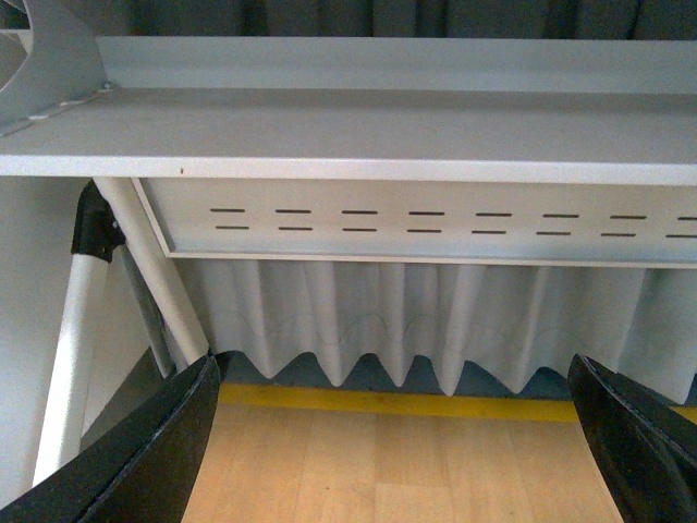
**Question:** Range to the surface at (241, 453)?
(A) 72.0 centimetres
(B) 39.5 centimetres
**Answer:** (A)

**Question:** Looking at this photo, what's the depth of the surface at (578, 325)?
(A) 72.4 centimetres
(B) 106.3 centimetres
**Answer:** (A)

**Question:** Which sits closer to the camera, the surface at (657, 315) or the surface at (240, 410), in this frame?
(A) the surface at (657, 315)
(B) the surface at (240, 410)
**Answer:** (A)

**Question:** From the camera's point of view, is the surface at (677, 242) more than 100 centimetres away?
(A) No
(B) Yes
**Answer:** (A)

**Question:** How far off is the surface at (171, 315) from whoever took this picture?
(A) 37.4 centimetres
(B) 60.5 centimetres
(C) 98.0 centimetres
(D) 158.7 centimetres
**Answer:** (B)

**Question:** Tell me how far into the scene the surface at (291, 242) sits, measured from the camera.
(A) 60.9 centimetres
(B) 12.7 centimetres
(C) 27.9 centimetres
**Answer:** (A)

